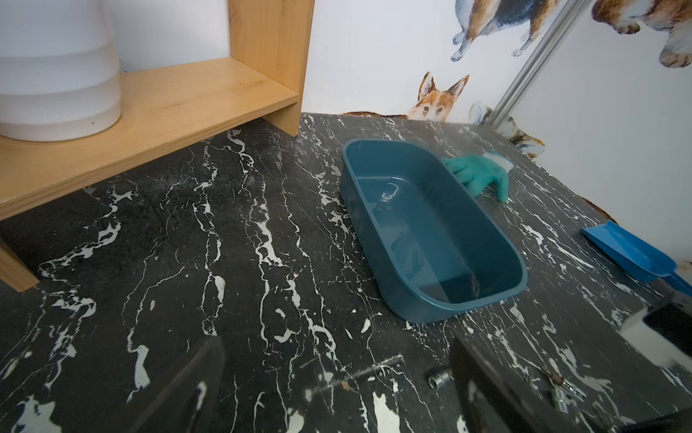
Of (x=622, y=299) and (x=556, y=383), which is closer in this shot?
(x=556, y=383)

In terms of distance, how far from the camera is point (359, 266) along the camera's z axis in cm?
28.8

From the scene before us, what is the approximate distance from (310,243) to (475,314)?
21.1cm

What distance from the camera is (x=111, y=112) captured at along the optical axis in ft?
0.74

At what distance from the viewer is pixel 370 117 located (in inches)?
22.45

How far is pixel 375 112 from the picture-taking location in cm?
60.0

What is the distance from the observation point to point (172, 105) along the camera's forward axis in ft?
0.93

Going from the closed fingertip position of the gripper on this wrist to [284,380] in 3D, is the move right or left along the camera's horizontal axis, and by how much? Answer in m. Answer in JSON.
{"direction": "left", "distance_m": 0.044}

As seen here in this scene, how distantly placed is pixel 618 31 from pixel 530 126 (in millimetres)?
222

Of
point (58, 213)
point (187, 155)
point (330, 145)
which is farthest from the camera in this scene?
point (330, 145)

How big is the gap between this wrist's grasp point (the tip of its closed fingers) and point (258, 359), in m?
0.14

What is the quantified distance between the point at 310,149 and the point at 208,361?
0.37 m

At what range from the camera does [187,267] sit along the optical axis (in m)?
0.24

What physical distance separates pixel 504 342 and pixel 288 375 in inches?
9.29

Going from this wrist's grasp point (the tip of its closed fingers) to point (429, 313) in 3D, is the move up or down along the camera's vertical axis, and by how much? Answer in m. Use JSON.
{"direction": "down", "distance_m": 0.037}

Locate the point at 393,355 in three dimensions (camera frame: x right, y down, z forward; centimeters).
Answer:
(5.3, 13.0, 23.2)

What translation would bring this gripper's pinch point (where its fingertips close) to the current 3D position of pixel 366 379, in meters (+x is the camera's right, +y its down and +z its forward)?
(0.024, 0.089, 0.118)

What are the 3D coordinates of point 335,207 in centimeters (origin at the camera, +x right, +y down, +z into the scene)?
(-0.4, -0.5, 34.4)

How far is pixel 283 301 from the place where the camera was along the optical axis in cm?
24.0

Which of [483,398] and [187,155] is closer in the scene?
[483,398]

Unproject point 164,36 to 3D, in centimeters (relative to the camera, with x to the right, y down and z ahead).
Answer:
(-27.4, -25.6, 38.0)

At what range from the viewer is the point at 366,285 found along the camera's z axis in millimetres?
274

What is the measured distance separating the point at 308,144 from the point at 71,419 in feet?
1.24

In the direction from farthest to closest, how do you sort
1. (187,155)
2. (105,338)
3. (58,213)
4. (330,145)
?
1. (330,145)
2. (187,155)
3. (58,213)
4. (105,338)

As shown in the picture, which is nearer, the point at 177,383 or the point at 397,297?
the point at 177,383

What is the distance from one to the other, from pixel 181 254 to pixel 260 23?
326mm

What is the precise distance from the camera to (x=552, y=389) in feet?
0.81
